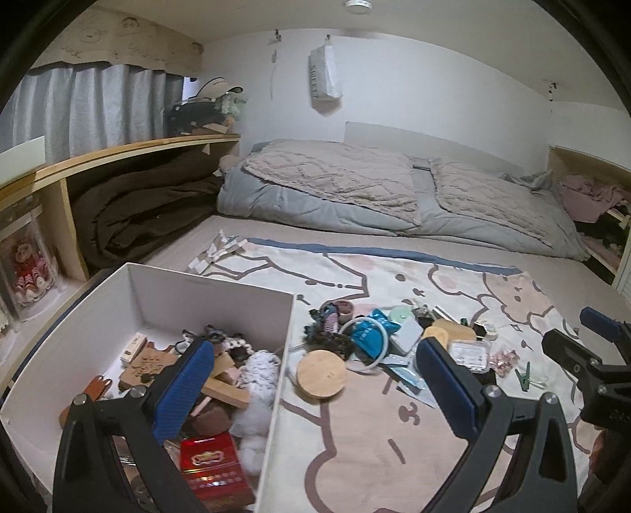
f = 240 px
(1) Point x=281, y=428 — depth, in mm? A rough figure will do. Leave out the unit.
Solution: 239
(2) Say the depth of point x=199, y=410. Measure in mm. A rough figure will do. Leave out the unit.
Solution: 184
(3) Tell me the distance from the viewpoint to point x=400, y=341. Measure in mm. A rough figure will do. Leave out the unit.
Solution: 335
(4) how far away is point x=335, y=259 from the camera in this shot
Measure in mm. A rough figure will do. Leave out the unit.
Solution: 576
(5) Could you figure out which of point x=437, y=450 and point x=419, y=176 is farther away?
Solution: point x=419, y=176
